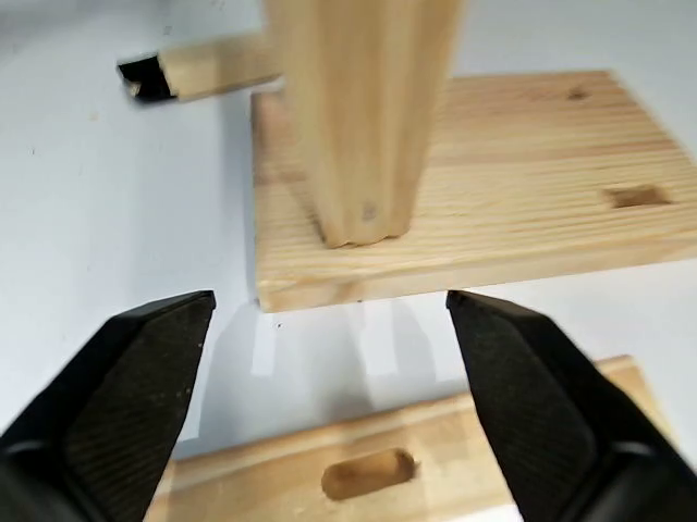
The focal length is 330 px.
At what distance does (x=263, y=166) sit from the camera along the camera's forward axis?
165mm

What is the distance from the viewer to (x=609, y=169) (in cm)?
17.1

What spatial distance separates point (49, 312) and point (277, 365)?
103 mm

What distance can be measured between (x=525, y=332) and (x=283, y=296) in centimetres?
9.6

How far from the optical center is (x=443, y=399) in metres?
0.121

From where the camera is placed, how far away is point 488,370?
0.258 ft

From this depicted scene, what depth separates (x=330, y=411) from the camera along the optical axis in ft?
0.431

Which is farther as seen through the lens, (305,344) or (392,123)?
(305,344)

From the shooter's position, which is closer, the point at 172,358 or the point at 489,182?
the point at 172,358

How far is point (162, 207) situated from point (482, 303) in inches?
6.36

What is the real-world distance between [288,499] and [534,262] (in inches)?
5.47

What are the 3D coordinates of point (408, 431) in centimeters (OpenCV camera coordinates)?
(2.4, 5.2, 11.5)

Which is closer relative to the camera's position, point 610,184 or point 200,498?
point 200,498

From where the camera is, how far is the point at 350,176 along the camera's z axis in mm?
114

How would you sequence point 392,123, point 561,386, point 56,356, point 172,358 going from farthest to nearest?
point 56,356 > point 392,123 > point 172,358 > point 561,386

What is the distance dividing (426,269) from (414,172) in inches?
1.67

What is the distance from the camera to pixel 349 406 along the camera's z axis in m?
0.132

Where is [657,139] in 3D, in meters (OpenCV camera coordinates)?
(0.178, -0.079, 0.183)

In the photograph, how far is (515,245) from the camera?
146mm

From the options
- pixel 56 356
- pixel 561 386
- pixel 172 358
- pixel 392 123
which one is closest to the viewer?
pixel 561 386

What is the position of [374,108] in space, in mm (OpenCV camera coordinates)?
(10, -49, 94)

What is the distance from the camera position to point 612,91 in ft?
0.672

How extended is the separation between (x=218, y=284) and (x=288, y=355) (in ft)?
0.158
